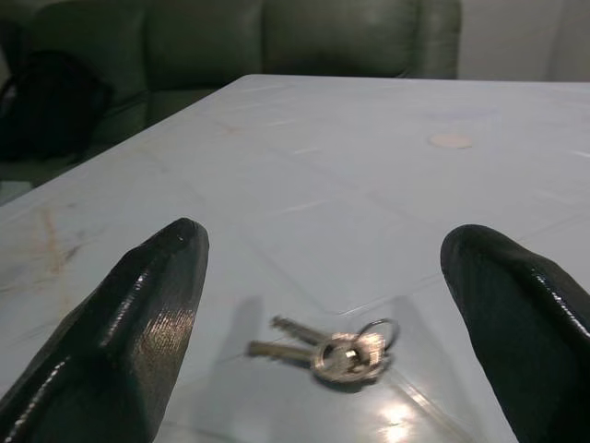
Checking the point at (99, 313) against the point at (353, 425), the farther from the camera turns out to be the point at (353, 425).
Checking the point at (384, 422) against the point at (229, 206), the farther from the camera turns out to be the point at (229, 206).
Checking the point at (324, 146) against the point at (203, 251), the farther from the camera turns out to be the point at (324, 146).
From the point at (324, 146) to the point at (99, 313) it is 37.6 cm.
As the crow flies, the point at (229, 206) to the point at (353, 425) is 19.6 cm.
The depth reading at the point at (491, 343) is 8.0 cm.
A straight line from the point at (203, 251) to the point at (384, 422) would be 10.2 cm long.
